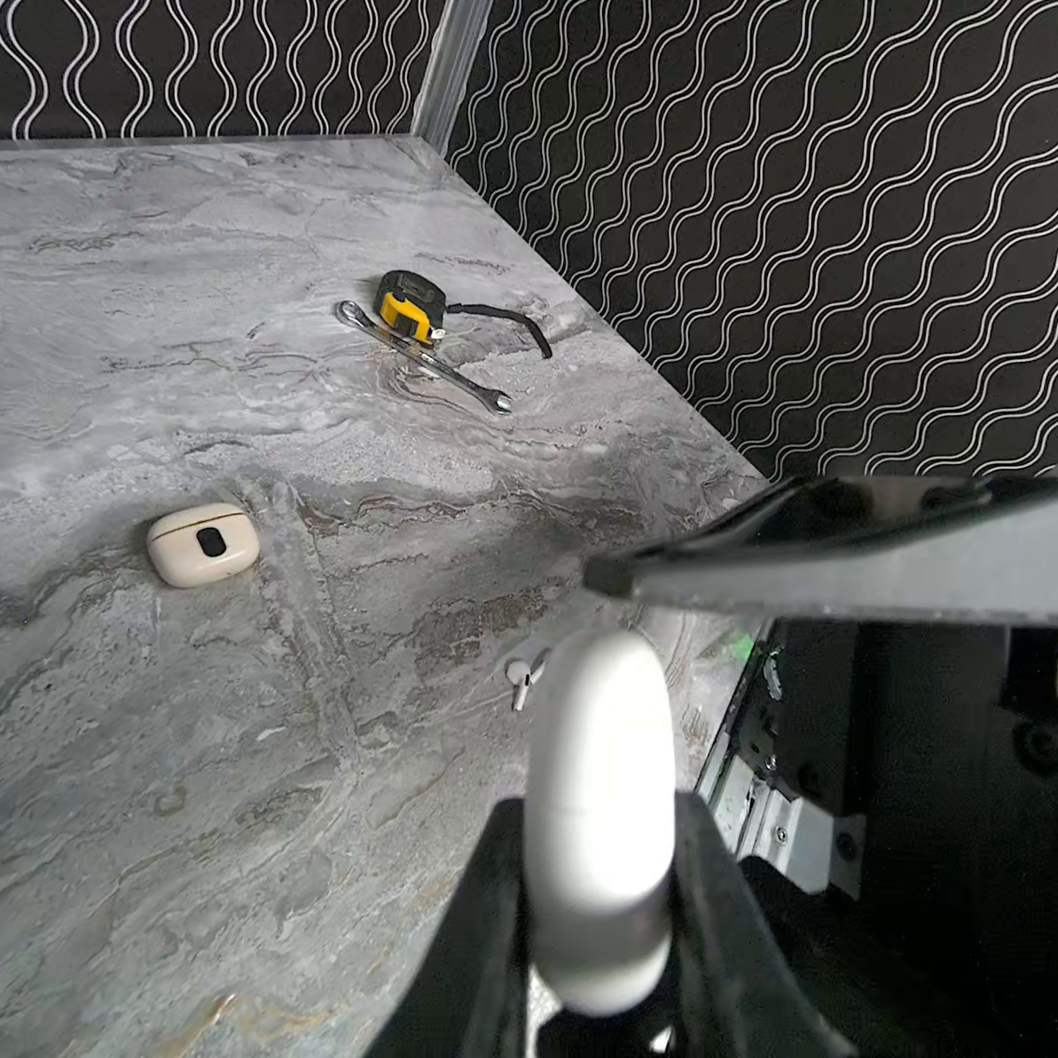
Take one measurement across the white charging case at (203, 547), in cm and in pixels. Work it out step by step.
True size ≈ 4.5 cm
Edge pixels: (192, 507), (214, 581)
Apparent size = sqrt((214 - 192)^2 + (581 - 507)^2) = 77 px
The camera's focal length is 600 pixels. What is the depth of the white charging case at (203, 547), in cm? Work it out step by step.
Distance = focal length * true size / apparent size = 600 * 4.5 / 77 = 35.1 cm
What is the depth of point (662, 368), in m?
0.85
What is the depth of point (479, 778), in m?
0.38
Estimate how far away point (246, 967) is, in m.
0.28
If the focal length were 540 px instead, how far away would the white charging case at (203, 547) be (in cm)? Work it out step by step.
Distance = focal length * true size / apparent size = 540 * 4.5 / 77 = 31.6 cm
